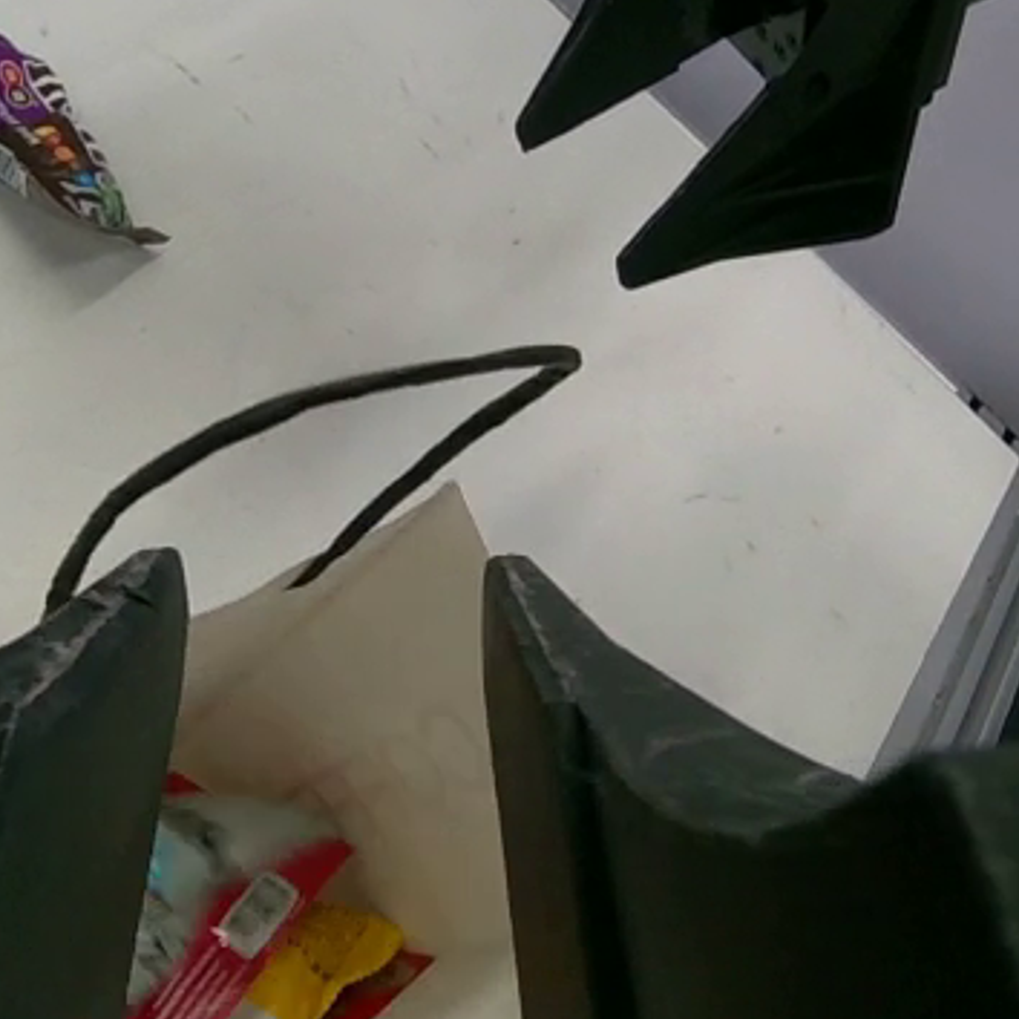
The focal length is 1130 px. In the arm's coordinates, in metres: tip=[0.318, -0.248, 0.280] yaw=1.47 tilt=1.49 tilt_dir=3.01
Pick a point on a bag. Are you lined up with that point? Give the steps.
Bag: pixel (329, 692)
Spot straight below the gripper: (19, 938)
Offset right in the picture ≈ 0.045 m
Offset up in the picture ≈ 0.035 m
Picture right, in the arm's axes = (cos(yaw), sin(yaw)) = (cos(1.47), sin(1.47)) = (0.101, 0.995)
Picture up, in the arm's axes = (-sin(yaw), cos(yaw)) = (-0.995, 0.101)
Move = offset right × picture right + offset up × picture up = 0.045 × (0.101, 0.995) + 0.035 × (-0.995, 0.101) = (-0.030, 0.048) m
Goal = tip + move = (0.318, -0.248) + (-0.030, 0.048) = (0.288, -0.200) m
Distance to move = √((-0.030)² + 0.048²) = 0.057 m
Lined up (within 0.02 m)? 0.057 ≥ 0.02, so no
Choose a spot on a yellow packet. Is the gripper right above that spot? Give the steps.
Yellow packet: pixel (338, 945)
Spot straight below the gripper: (19, 938)
Offset right in the picture ≈ 0.069 m
Offset up in the picture ≈ -0.012 m
Picture right, in the arm's axes = (cos(yaw), sin(yaw)) = (cos(1.47), sin(1.47)) = (0.101, 0.995)
Picture up, in the arm's axes = (-sin(yaw), cos(yaw)) = (-0.995, 0.101)
Move = offset right × picture right + offset up × picture up = 0.069 × (0.101, 0.995) + (-0.012) × (-0.995, 0.101) = (0.019, 0.067) m
Goal = tip + move = (0.318, -0.248) + (0.019, 0.067) = (0.337, -0.181) m
Distance to move = √(0.019² + 0.067²) = 0.070 m
Lined up (within 0.02 m)? 0.070 ≥ 0.02, so no
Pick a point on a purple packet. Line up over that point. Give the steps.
Purple packet: pixel (10, 96)
Spot straight below the gripper: (19, 938)
Offset right in the picture ≈ -0.068 m
Offset up in the picture ≈ 0.314 m
Picture right, in the arm's axes = (cos(yaw), sin(yaw)) = (cos(1.47), sin(1.47)) = (0.101, 0.995)
Picture up, in the arm's axes = (-sin(yaw), cos(yaw)) = (-0.995, 0.101)
Move = offset right × picture right + offset up × picture up = -0.068 × (0.101, 0.995) + 0.314 × (-0.995, 0.101) = (-0.319, -0.036) m
Goal = tip + move = (0.318, -0.248) + (-0.319, -0.036) = (-0.001, -0.284) m
Distance to move = √((-0.319)² + (-0.036)²) = 0.321 m
Lined up already (within 0.02 m)? 0.321 ≥ 0.02, so no
